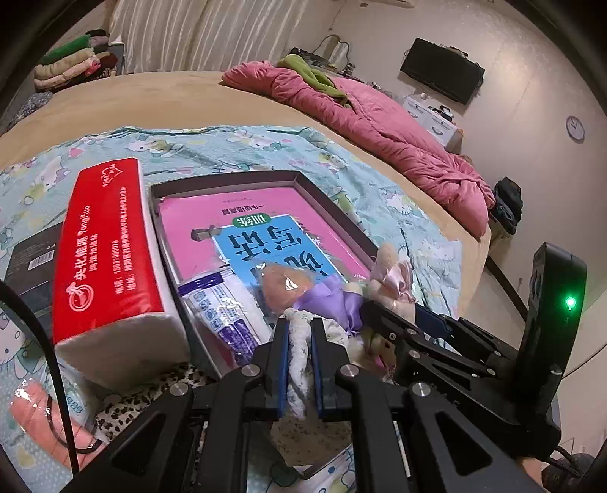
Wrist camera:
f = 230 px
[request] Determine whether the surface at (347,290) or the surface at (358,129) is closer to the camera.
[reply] the surface at (347,290)
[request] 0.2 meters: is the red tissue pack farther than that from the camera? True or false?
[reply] false
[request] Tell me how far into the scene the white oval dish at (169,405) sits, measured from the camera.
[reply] not found
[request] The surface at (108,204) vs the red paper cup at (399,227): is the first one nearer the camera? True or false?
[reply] not found
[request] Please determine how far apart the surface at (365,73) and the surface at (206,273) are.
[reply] 2.968 meters
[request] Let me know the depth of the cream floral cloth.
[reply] 0.098 meters
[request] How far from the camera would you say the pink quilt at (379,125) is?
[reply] 0.703 meters
